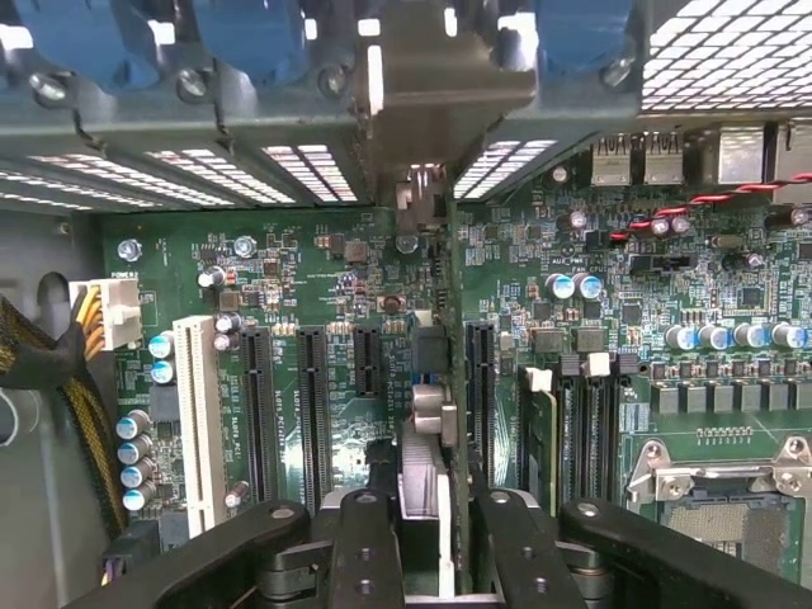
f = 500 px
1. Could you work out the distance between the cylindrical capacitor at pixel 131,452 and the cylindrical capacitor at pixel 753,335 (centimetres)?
Roughly 23.2 cm.
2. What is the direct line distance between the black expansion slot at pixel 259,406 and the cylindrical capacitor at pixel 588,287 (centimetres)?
Roughly 12.7 cm.
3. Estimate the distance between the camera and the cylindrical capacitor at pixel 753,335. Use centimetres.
Roughly 18.2 cm.
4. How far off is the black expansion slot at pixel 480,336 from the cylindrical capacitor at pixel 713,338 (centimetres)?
Roughly 8.7 cm.
